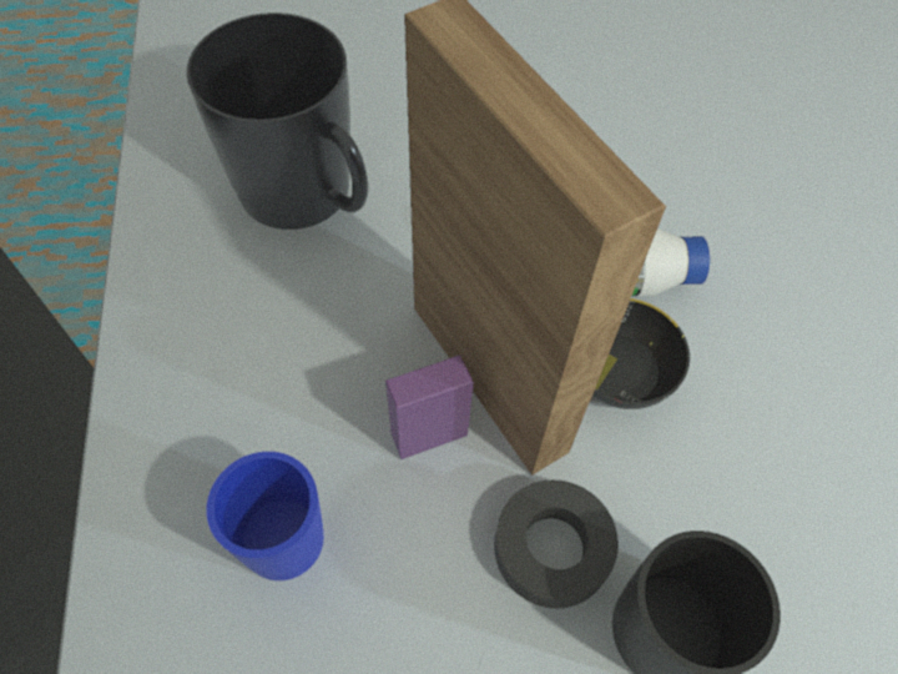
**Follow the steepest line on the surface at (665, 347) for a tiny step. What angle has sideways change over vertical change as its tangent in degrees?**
34

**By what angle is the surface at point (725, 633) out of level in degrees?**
86

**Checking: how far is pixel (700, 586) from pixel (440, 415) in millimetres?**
158

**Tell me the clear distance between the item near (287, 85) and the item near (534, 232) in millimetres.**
57

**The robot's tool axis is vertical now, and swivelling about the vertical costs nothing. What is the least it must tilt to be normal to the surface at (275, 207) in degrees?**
84

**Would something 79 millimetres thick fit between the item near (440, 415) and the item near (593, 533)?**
No.

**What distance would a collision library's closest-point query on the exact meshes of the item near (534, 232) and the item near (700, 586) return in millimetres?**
73

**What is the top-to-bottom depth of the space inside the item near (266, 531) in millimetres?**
52

